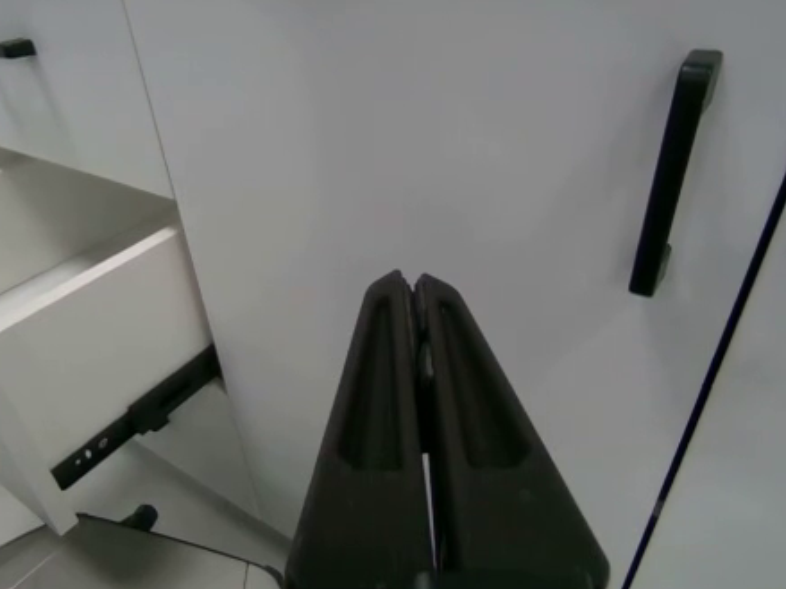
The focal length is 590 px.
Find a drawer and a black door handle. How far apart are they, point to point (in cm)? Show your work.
Drawer: pixel (54, 104), depth: about 49.8 cm
Black door handle: pixel (702, 63), depth: about 20.5 cm
Gap in the image plane: about 39.9 cm
Depth gap = 49.8 - 20.5 = 29.3 cm
Straight-line distance = sqrt(gap in the image plane^2 + depth gap^2) = sqrt(39.9^2 + 29.3^2) = 49.5 cm
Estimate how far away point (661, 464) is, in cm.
33.6
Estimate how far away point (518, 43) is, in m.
0.253
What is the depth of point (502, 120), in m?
0.277
